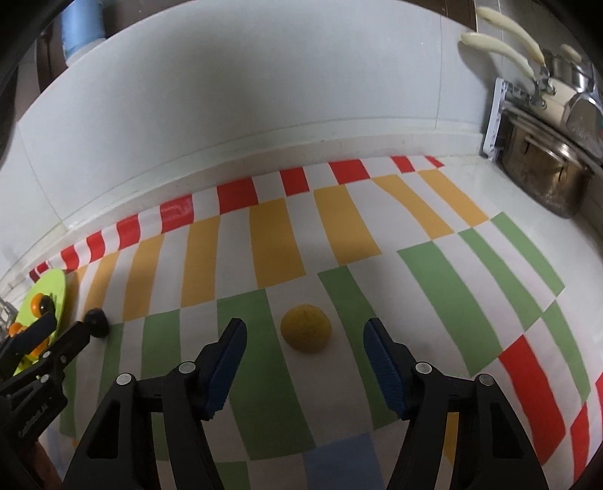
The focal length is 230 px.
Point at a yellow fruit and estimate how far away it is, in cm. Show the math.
Location: (306, 328)
Endpoints: (286, 311), (326, 345)
Size in the image = √((326 − 286)² + (345 − 311)²) = 52 px
Physical size ≈ 3.0 cm
Depth = focal length × physical size ÷ size in the image = 230 × 3.0 ÷ 52 = 13.3 cm
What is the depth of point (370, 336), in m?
0.10
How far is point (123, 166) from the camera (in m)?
0.20
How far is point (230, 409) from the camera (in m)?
0.11
